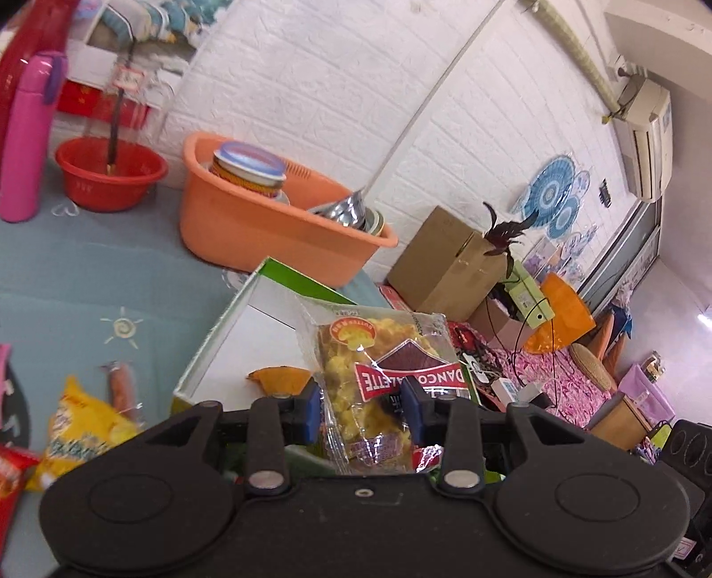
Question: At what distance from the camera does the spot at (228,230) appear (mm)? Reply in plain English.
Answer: Measured from the camera, the spot at (228,230) is 347 mm away.

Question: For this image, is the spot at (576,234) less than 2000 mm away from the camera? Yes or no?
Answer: Yes

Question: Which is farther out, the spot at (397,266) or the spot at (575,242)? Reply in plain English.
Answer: Between the spot at (397,266) and the spot at (575,242), the greater distance from the camera belongs to the spot at (575,242).

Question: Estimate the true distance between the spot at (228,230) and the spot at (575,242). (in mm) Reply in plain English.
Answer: distance from the spot at (228,230) to the spot at (575,242) is roughly 1537 mm

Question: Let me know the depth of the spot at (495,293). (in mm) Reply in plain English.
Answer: The spot at (495,293) is at a depth of 979 mm.

